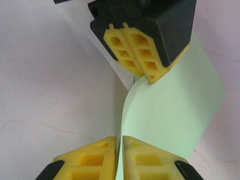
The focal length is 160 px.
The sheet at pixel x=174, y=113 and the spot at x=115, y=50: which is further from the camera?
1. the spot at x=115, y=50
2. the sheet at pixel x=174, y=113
2

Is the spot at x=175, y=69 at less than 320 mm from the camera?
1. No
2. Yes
2

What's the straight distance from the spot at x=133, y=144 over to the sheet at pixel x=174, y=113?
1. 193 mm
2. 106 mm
2

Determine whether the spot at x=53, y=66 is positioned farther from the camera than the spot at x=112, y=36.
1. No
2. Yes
2

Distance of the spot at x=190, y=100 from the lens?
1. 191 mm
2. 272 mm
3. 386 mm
1

